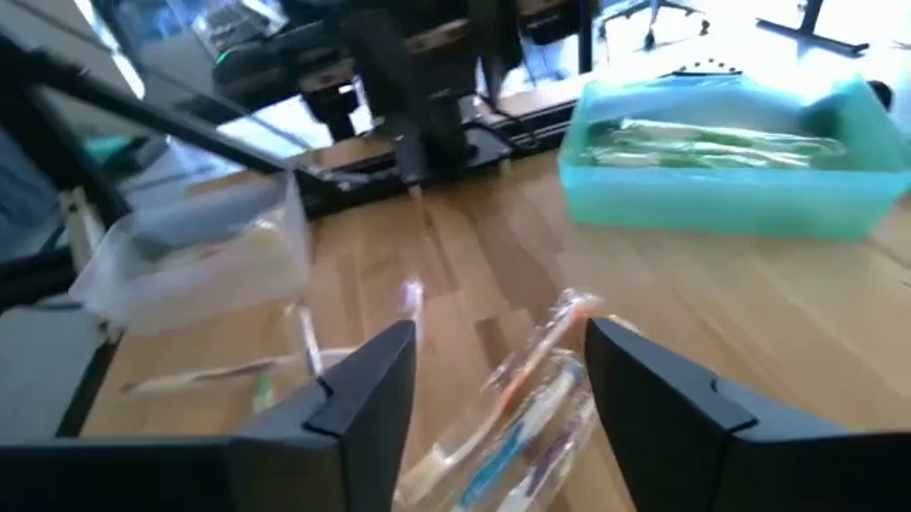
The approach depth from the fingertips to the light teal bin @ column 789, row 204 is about 252 millimetres.
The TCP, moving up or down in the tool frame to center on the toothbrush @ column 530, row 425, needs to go 145 millimetres down.
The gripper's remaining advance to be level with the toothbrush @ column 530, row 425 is 135 millimetres.
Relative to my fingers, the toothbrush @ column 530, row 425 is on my right.
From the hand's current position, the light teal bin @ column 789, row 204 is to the right.
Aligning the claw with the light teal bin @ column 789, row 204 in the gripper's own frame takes 240 millimetres right and 32 millimetres down.
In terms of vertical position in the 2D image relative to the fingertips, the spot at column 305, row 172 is further up.
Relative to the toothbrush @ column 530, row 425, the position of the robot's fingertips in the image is higher.
